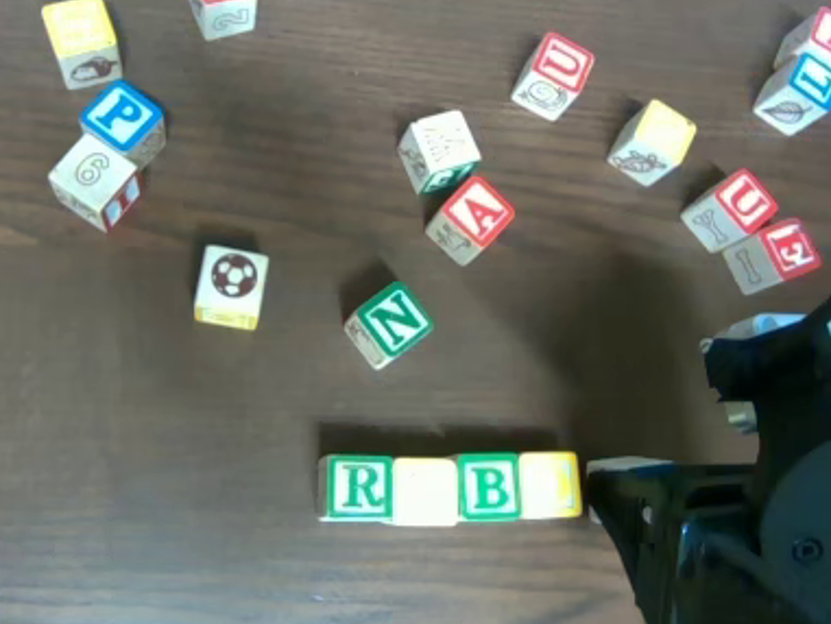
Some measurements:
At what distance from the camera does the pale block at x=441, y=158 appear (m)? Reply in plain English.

Looking through the camera, the pale block at x=441, y=158 is about 0.363 metres away.

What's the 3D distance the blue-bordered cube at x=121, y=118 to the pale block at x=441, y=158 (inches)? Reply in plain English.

The Euclidean distance from the blue-bordered cube at x=121, y=118 to the pale block at x=441, y=158 measures 6.3 inches.

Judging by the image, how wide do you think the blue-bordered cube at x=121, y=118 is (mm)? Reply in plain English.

The blue-bordered cube at x=121, y=118 is roughly 38 millimetres across.

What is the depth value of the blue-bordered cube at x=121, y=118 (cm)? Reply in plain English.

The distance from the camera to the blue-bordered cube at x=121, y=118 is 33.9 centimetres.

